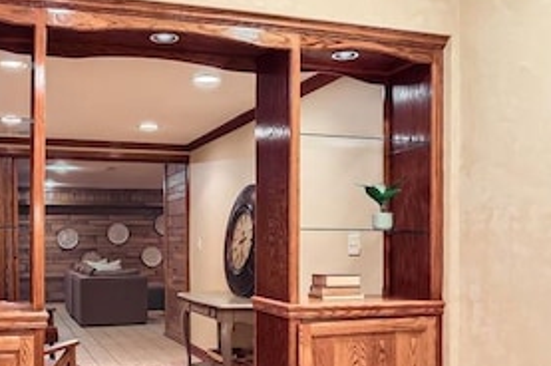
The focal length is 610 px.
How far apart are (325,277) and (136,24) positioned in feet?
4.60

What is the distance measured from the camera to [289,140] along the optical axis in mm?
2832

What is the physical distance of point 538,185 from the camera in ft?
8.71

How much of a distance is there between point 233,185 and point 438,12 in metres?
3.18

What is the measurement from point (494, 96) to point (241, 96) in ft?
8.09

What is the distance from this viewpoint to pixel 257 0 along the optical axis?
109 inches

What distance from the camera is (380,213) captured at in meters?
3.24

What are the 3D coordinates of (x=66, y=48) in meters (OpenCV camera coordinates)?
(-0.94, -0.60, 2.70)

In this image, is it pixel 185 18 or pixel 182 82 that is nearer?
pixel 185 18

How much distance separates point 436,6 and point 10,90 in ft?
10.2

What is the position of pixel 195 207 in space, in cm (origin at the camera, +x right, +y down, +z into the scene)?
(-94, 29, 707)

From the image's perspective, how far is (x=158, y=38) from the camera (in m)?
2.71

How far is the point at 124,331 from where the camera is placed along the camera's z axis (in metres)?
8.54

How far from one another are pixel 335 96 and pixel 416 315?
65.1 inches

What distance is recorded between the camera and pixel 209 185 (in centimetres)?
664

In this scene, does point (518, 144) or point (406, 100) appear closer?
point (518, 144)

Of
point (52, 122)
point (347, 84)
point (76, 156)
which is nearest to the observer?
point (347, 84)

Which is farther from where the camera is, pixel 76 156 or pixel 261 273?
pixel 76 156

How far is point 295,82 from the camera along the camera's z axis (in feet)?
9.35

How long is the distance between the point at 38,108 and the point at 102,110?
9.80ft

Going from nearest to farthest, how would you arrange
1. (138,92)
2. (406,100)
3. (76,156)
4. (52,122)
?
1. (406,100)
2. (138,92)
3. (52,122)
4. (76,156)

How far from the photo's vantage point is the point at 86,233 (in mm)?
11664

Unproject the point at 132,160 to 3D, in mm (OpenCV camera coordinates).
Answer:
(-1680, -262, 7034)
